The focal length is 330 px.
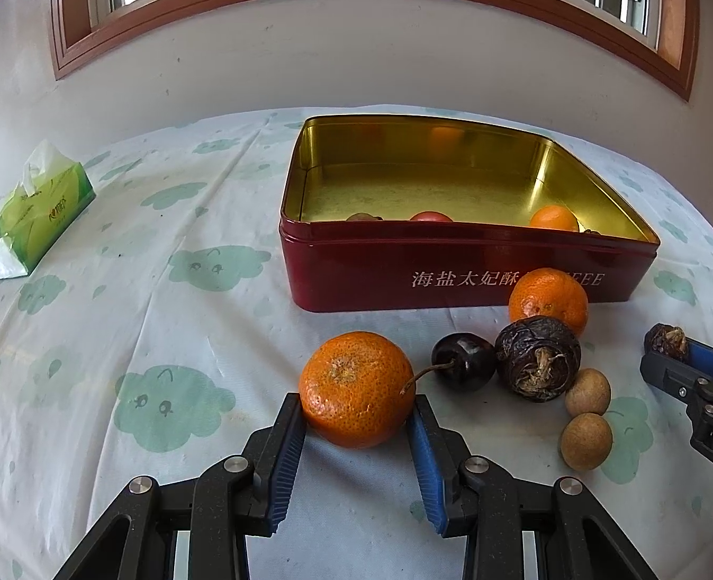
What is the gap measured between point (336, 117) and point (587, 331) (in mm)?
248

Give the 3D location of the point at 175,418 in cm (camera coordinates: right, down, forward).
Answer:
(-8.0, 5.4, 11.9)

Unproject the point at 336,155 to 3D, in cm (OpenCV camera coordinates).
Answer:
(-1.7, -12.2, 27.8)

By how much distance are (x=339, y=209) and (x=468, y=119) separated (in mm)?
325

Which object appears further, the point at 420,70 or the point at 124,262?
the point at 420,70

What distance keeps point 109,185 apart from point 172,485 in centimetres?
40.1

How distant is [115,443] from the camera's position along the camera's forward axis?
10.6cm

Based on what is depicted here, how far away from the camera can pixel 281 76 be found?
1.668 ft

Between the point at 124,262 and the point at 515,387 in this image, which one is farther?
the point at 124,262

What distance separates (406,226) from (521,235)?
5.4 cm

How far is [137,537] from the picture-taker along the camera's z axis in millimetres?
42

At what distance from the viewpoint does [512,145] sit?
27.0 cm

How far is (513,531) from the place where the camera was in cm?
4.8

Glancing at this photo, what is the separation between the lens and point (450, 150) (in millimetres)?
279

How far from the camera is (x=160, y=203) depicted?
253mm

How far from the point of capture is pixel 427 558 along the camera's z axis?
0.082m

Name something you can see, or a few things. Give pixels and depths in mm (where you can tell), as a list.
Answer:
- dark cherry [463, 359]: 121 mm
- green tissue pack [38, 214]
- red tin [459, 277]: 150 mm

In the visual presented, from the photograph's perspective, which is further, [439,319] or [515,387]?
[439,319]
